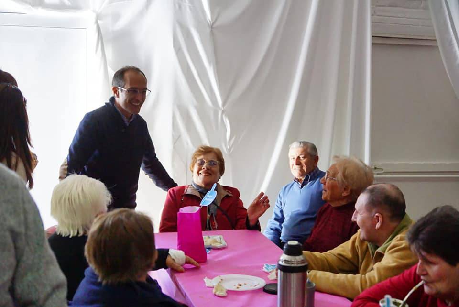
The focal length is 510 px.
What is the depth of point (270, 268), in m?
2.17
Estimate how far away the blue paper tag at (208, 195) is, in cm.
253.9
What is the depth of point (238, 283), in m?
1.99
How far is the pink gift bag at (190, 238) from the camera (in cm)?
229.5
